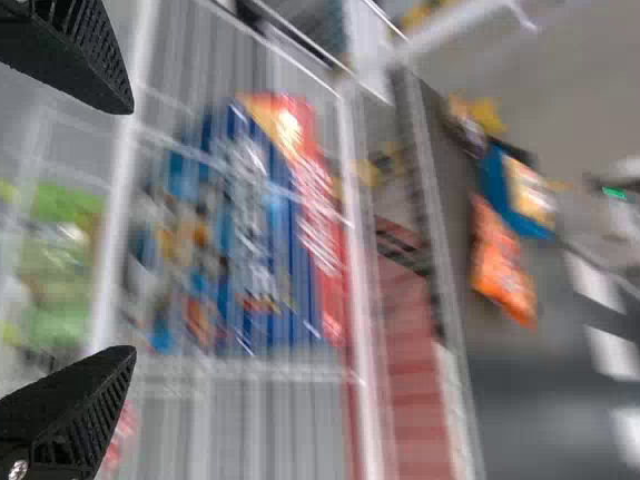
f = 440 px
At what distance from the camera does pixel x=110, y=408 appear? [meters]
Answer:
0.131 meters.
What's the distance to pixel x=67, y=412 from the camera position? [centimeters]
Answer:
11.1 centimeters.
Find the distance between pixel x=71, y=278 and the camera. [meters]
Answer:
0.470 meters.
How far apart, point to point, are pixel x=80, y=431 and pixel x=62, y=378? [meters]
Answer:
0.021 meters.
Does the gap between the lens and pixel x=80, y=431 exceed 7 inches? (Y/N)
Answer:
N.
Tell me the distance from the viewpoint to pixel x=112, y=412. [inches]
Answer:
5.2 inches.
